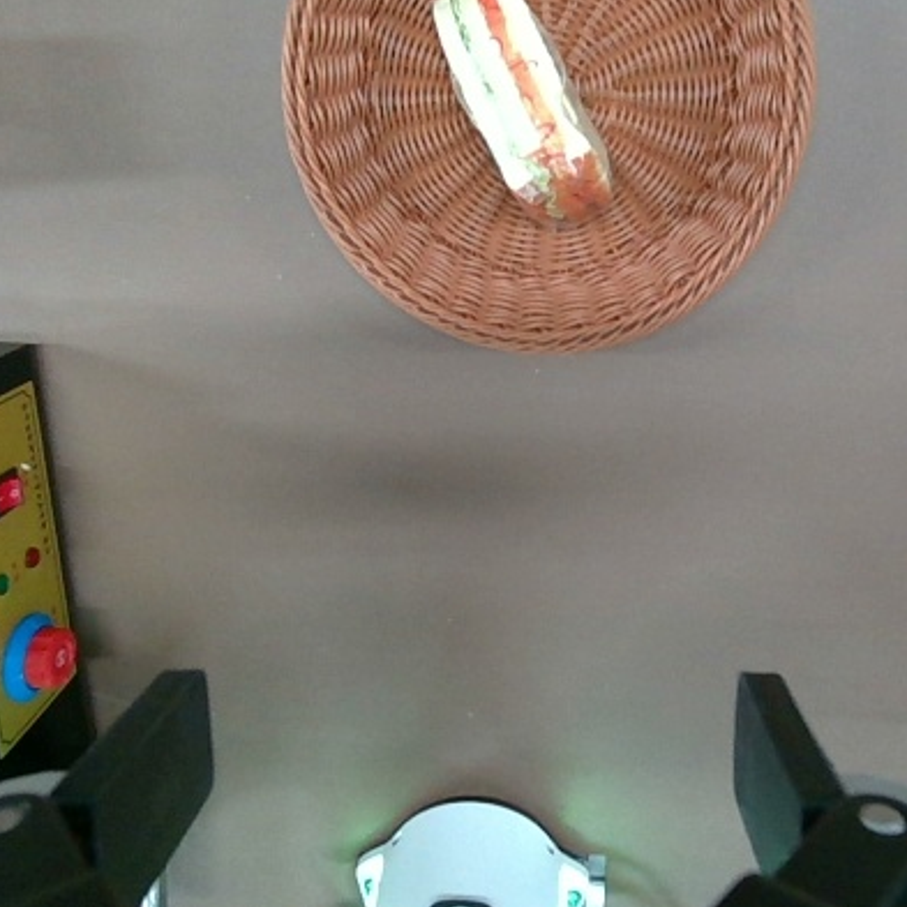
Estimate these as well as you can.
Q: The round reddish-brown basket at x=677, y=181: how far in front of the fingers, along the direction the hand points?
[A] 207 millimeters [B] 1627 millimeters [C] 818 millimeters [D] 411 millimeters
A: D
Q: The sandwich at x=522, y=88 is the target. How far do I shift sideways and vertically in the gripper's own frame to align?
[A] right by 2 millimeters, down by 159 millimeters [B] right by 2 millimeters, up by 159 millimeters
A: B
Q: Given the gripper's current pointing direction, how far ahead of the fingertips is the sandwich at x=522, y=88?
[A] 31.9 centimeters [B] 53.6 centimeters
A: A
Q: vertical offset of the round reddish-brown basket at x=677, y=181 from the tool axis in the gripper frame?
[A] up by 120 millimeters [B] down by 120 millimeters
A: A
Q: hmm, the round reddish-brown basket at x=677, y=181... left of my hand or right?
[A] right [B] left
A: A
